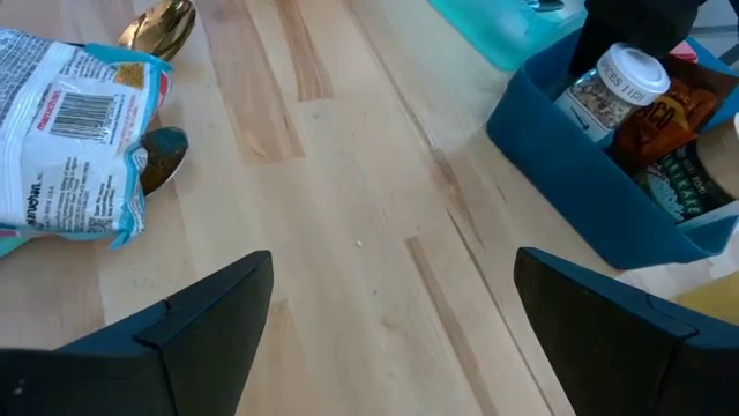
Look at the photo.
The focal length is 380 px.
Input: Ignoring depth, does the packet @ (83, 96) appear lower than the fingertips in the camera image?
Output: No
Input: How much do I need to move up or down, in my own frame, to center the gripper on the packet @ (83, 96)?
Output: Up by 4.1 cm
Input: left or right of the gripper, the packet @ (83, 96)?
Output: Left
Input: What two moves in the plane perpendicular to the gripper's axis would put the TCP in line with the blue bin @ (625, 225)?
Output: Right by 17.5 cm and down by 5.3 cm
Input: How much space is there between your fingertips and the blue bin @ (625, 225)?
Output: 23.9 cm
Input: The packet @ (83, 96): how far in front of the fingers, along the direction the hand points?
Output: 10.3 cm
